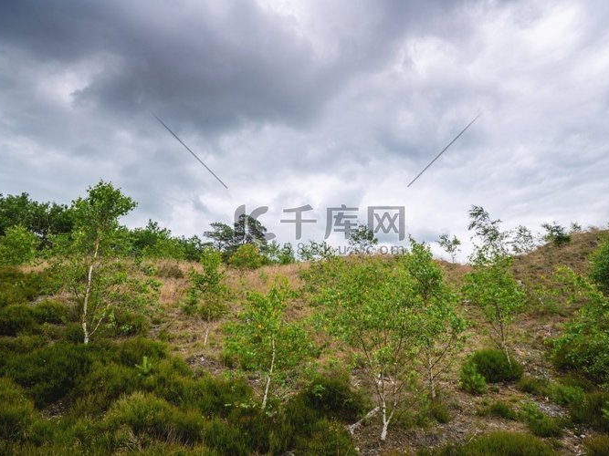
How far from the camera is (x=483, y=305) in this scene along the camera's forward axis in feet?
38.5

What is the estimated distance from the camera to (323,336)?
46.7 ft

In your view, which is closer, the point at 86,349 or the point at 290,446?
the point at 290,446

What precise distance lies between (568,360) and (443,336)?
25.8ft

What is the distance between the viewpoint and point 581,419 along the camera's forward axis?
7.90m

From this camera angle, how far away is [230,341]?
7266mm

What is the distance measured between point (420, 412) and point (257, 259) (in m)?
22.8

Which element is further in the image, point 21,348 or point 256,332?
point 21,348

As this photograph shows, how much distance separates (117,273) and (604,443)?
1532cm

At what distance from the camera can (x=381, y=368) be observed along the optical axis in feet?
23.9

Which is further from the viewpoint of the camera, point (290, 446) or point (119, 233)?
point (119, 233)

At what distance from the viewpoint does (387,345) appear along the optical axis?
24.5 ft

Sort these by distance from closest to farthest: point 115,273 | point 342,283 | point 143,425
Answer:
point 143,425 < point 342,283 < point 115,273

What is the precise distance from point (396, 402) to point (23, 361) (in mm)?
10977

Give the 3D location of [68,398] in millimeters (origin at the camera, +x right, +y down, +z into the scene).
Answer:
(-6266, 4566, 8014)

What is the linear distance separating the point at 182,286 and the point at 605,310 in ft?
65.8

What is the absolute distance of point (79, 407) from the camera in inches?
293

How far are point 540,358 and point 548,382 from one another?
244 cm

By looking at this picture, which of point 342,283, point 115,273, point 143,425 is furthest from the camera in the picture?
point 115,273

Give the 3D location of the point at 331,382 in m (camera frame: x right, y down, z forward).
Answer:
(0.89, 4.93, 9.14)

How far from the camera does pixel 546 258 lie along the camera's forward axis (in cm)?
2720

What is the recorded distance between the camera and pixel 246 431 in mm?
6750

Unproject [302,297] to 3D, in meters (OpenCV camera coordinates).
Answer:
(-0.07, 4.86, 19.95)
